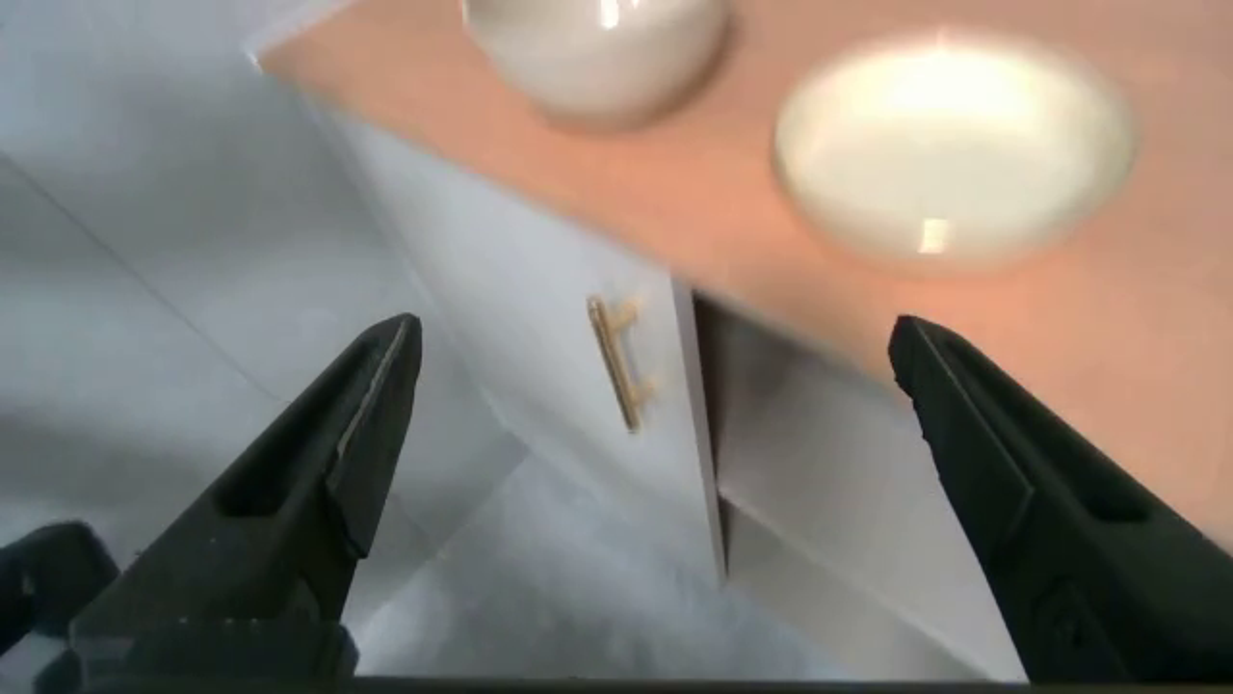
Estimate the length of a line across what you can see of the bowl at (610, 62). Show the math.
Actual size ≈ 12.2 cm
Endpoints: (492, 62), (709, 62)
Apparent size = 709 - 492 = 217 px
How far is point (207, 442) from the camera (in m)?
0.72
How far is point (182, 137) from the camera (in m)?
0.56
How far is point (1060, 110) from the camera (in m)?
0.28
